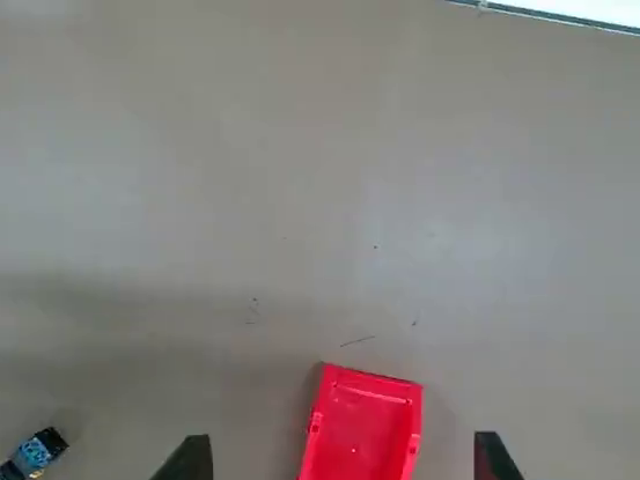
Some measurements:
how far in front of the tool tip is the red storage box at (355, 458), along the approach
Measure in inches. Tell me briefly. Something like 13.8in.
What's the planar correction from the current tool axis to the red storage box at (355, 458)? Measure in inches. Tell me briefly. You'd move 0.5in to the left and 7.8in down.
